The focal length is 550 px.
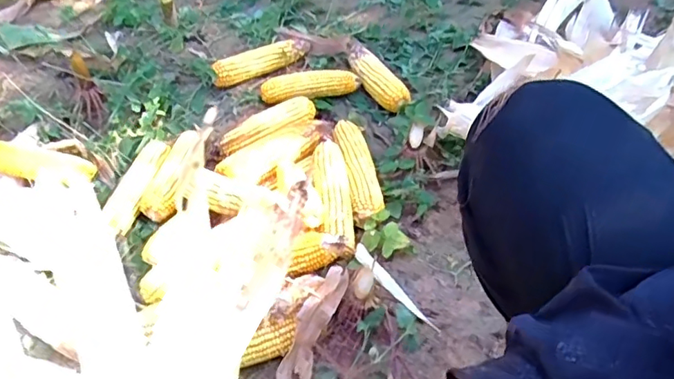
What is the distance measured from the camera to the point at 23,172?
0.85 metres

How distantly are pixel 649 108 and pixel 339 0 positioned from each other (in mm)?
724

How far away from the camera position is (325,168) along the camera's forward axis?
80.9cm

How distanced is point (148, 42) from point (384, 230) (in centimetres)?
71.2

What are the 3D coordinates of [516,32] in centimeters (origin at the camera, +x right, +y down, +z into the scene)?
(36.1, -31.7, 110.4)

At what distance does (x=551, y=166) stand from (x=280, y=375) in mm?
378

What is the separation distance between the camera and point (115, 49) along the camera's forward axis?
1.09 m

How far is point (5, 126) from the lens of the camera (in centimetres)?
101.1

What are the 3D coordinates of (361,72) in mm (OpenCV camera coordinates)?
(46, -220, 1033)

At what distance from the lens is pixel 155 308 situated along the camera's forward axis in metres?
0.71

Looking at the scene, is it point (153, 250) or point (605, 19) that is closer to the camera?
point (153, 250)

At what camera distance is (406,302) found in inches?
26.46

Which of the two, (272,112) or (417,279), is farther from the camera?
(272,112)

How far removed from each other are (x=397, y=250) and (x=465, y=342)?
15.4 centimetres

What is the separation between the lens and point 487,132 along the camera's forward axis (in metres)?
0.42

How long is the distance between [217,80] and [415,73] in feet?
1.27

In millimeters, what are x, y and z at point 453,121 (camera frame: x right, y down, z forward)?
(186, -108, 877)

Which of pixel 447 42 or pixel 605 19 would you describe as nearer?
pixel 605 19

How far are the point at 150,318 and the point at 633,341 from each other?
574 mm

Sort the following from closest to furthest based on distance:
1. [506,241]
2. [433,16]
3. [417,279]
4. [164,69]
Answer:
[506,241] → [417,279] → [164,69] → [433,16]

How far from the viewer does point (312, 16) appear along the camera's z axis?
1.21 metres

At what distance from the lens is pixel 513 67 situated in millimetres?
908

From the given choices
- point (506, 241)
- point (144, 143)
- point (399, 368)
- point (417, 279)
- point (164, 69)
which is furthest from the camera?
point (164, 69)
